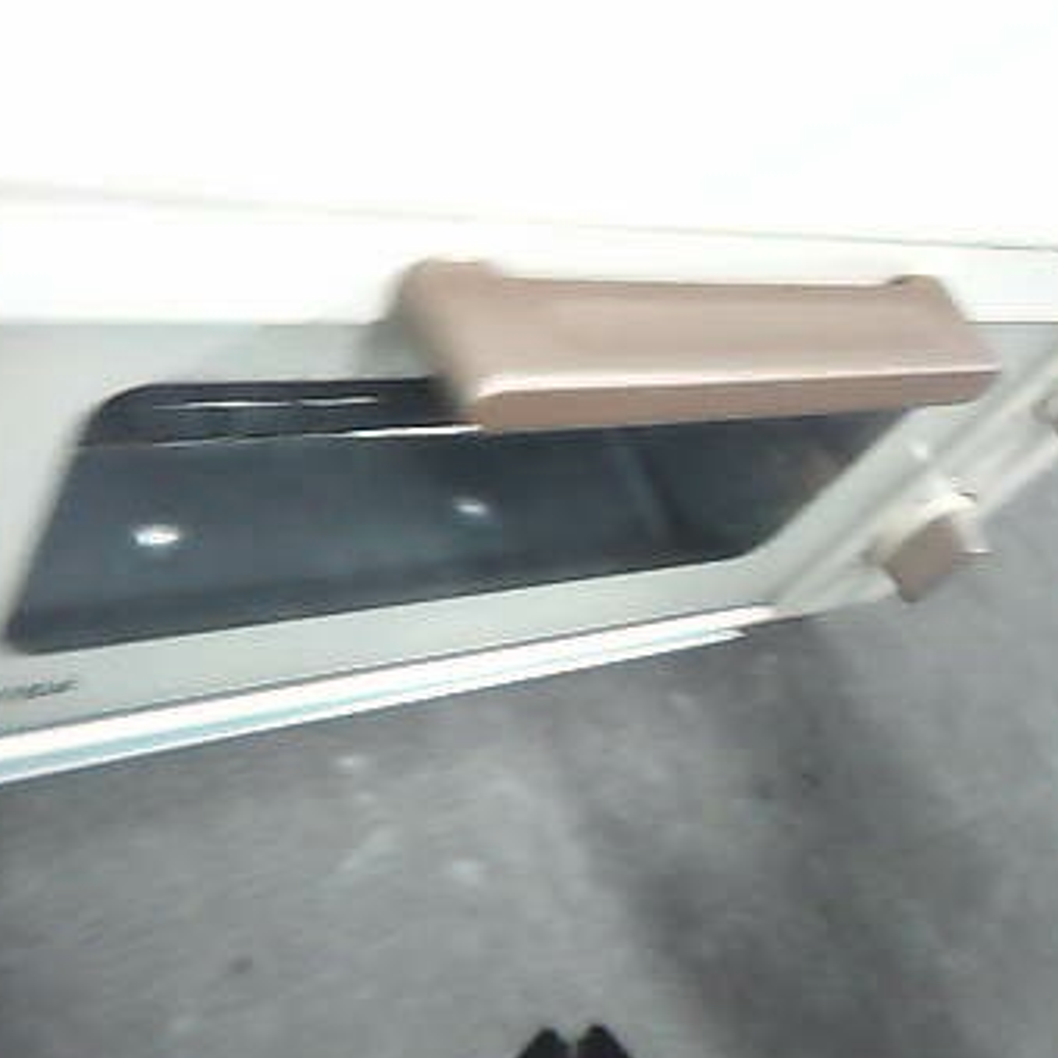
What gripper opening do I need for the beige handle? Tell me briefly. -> The breadth of the beige handle is about 2.5cm.
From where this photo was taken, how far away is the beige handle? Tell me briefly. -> The beige handle sits 22.3cm from the camera.
